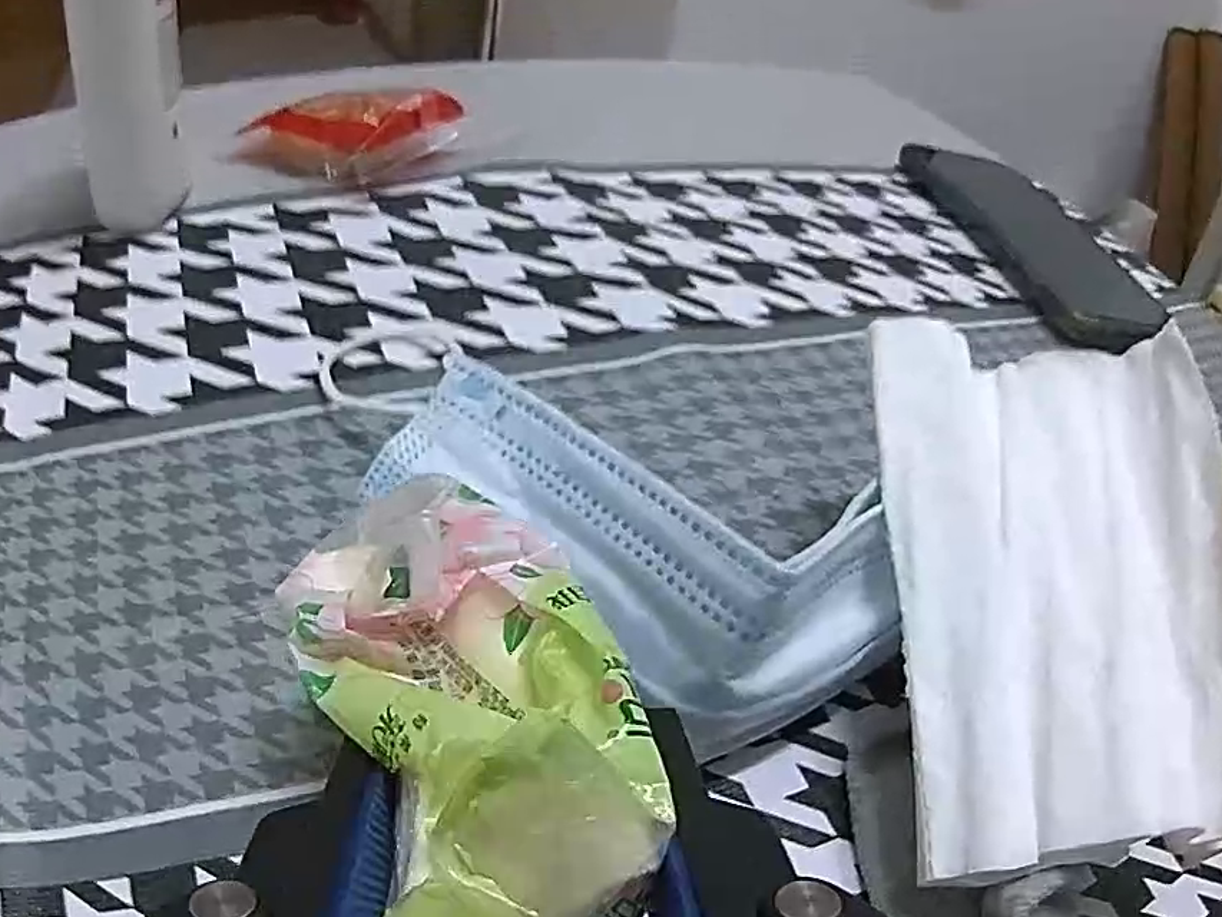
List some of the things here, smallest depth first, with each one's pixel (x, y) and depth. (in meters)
blue face mask: [742, 642]; 0.133 m
red snack package: [366, 136]; 0.304 m
black phone: [1052, 258]; 0.313 m

